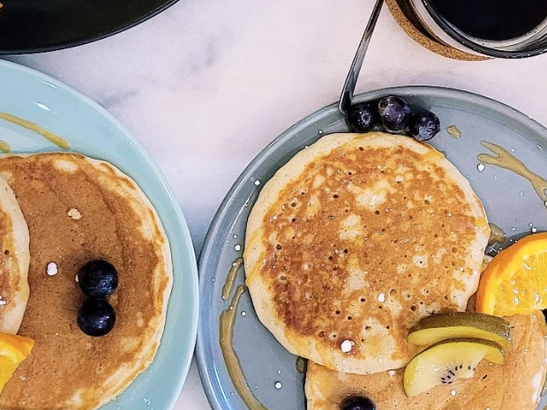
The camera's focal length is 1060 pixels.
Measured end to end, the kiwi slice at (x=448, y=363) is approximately five centimetres.
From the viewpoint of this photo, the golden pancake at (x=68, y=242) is forty-eight centimetres away.
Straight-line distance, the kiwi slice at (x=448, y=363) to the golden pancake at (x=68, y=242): eighteen centimetres.
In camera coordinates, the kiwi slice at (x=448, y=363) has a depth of forty-nine centimetres.
